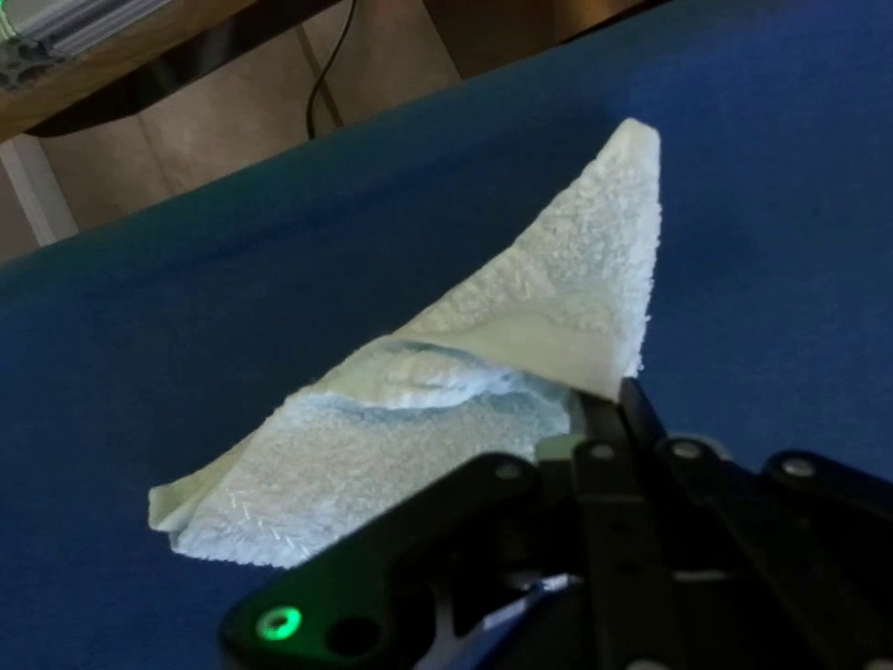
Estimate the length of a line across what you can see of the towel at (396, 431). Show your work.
True span ≈ 16.2 cm
Edges: (231, 561), (660, 227)
Apparent span = √((660 - 231)² + (561 - 227)²) = 544 px
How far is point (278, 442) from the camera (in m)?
0.204
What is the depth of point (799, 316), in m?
0.227
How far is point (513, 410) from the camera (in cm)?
19.4
